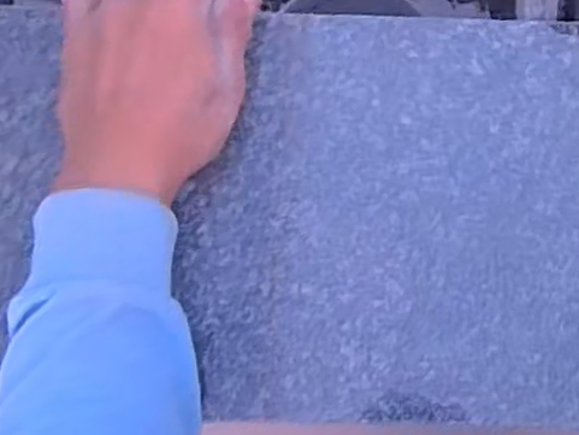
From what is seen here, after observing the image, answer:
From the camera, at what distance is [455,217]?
0.391 metres

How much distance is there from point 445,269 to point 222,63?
5.90 inches

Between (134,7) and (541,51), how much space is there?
210 mm

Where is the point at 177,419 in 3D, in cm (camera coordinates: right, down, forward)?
(-5.0, 9.1, 35.4)

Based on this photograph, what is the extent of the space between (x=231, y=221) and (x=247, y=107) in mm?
62

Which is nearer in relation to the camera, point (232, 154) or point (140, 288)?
point (140, 288)

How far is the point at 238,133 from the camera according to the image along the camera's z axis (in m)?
0.416

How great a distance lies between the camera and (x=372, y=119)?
0.410 meters

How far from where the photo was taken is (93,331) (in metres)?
0.338

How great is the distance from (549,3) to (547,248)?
0.141m

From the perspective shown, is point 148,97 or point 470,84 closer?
point 148,97

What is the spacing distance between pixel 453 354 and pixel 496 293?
0.126ft

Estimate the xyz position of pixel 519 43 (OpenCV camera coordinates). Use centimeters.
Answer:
(12.5, -9.5, 41.2)

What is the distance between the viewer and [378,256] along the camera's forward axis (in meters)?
0.390

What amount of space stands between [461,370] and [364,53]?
6.97 inches

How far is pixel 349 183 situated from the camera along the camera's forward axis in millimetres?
403

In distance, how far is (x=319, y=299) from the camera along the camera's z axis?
0.388 metres

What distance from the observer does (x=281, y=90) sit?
41.8cm

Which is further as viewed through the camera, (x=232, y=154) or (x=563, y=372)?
(x=232, y=154)

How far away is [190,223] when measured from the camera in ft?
1.334

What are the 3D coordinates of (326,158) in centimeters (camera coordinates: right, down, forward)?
(2.0, -3.1, 40.8)
